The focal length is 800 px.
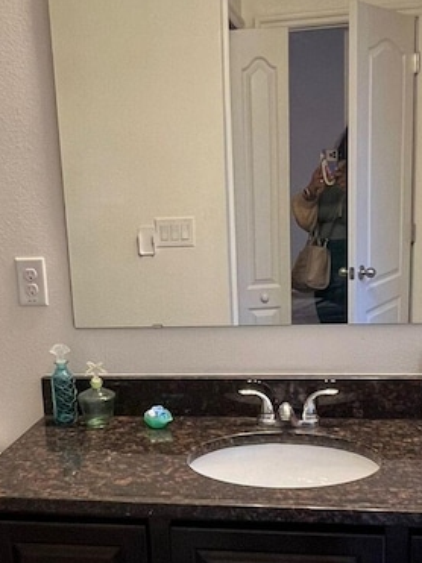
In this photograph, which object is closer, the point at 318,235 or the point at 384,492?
the point at 384,492

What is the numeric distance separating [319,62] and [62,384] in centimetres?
94

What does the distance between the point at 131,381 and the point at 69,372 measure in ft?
0.51

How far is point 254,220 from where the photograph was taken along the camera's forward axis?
191 cm

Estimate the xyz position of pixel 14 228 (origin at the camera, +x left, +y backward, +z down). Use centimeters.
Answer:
(49, -198, -13)

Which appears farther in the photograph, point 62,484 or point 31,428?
point 31,428

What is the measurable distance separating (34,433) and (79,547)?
1.44 ft

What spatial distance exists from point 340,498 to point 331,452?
35 cm

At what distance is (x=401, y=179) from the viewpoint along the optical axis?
1.86m

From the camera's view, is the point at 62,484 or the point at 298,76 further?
the point at 298,76

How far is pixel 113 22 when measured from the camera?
1895 mm

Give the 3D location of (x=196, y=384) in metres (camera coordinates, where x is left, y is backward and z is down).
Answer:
(0.04, -1.95, 0.26)

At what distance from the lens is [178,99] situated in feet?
6.23

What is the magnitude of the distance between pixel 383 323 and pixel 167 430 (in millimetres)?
562

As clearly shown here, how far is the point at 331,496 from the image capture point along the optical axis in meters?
1.45

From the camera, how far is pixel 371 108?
6.06ft

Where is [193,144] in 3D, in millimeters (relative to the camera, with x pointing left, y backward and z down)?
(43, -1907, -310)

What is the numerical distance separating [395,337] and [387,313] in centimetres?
6

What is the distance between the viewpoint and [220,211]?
6.29 feet

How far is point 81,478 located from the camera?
1.57 m

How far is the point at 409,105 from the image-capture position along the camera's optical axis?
1839 millimetres
